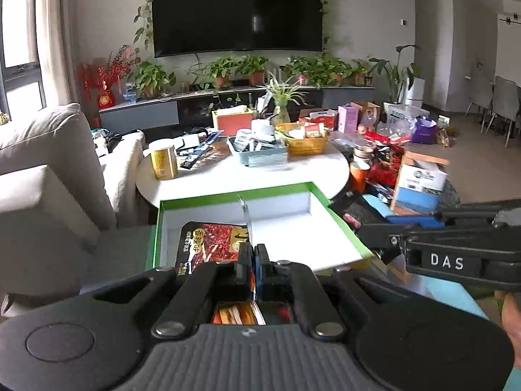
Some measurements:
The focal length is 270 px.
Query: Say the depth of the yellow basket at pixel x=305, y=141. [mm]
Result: It's about 965 mm away.
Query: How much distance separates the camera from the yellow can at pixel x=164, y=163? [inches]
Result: Its depth is about 33 in.
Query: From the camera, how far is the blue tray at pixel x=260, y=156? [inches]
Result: Approximately 35 in.
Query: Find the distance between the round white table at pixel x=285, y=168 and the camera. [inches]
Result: Looks like 36 in.
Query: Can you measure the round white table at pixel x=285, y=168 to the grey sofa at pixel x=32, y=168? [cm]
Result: Straight line: 74 cm.
